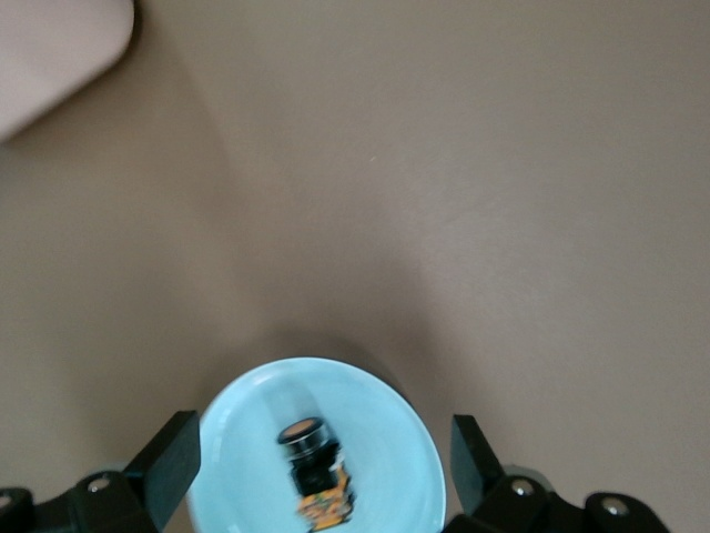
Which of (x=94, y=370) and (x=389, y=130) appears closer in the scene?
(x=389, y=130)

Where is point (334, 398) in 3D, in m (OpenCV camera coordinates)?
(-0.017, 0.092, 0.306)

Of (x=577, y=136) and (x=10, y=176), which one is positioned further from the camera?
(x=10, y=176)

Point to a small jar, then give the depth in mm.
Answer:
(316, 472), 281 mm

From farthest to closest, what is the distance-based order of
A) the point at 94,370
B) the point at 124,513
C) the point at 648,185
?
the point at 94,370 > the point at 648,185 > the point at 124,513

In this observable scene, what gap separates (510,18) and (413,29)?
68 mm

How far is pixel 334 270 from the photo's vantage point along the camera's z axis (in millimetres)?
314

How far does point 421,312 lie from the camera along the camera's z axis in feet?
1.001

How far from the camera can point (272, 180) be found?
32.1cm

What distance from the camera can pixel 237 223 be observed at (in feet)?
1.067

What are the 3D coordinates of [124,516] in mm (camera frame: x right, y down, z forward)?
(-51, 55, 93)

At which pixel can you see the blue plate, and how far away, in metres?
[383,439], 0.302 metres

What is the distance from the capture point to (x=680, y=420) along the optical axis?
0.280 metres

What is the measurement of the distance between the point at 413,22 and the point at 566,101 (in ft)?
0.398

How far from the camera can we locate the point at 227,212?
32.6 cm

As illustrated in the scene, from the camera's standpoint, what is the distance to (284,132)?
32.0 cm

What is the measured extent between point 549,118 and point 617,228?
0.287ft

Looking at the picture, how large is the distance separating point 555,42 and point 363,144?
0.149 meters

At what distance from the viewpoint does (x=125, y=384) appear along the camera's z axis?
1.108ft
